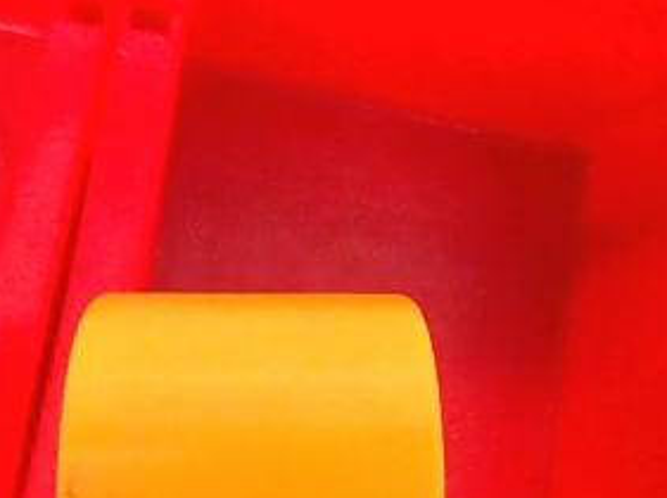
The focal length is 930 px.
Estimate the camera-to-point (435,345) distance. 0.217 m
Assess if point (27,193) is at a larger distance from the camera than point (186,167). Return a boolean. False
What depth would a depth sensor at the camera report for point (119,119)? 0.133 m
